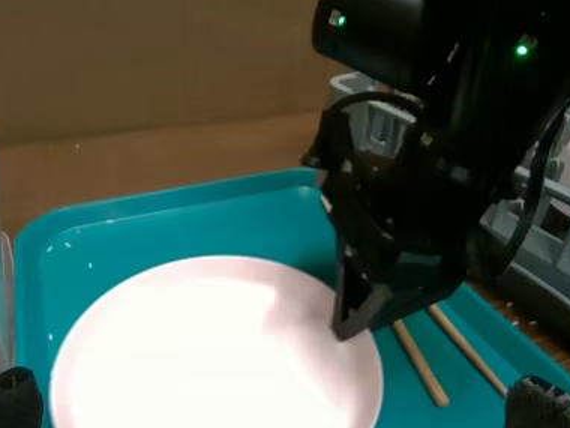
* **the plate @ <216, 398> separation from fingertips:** 8in
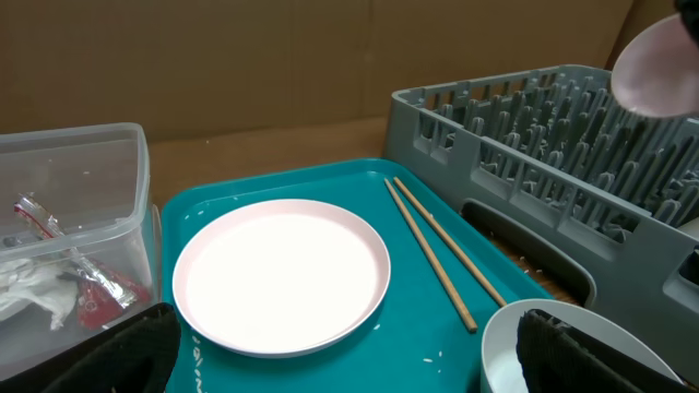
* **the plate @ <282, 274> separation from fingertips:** 9in
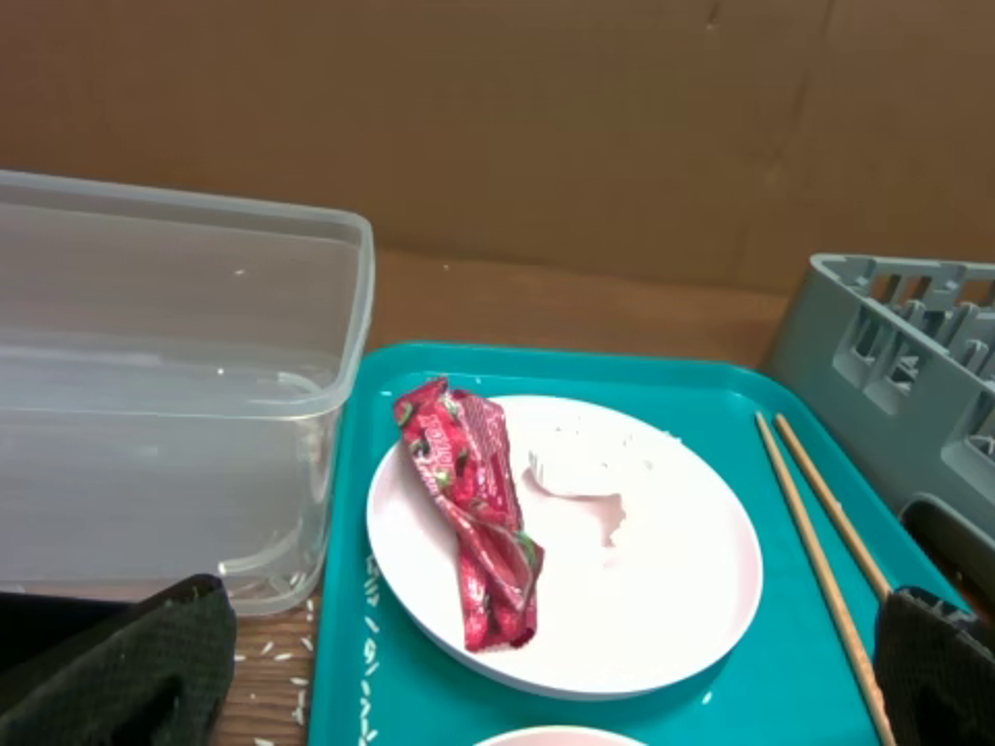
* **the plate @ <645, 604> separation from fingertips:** 9in
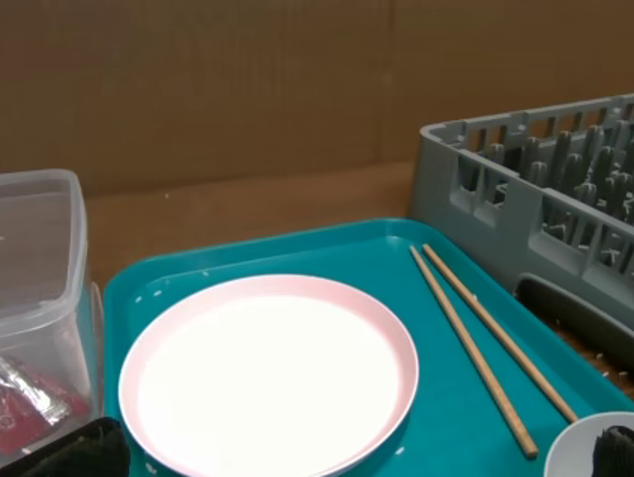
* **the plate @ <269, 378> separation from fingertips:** 9in
